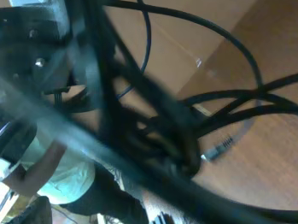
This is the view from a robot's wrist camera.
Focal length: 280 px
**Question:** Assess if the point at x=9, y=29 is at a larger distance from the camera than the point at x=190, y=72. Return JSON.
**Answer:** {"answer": false}

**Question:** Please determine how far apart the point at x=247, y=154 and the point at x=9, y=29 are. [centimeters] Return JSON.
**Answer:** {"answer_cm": 50.7}

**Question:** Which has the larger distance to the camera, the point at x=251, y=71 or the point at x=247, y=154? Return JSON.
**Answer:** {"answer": "point at x=251, y=71"}

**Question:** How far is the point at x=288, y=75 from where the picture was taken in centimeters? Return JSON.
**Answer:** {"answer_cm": 61.1}

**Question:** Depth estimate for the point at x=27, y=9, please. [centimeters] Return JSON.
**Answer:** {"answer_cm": 19.9}

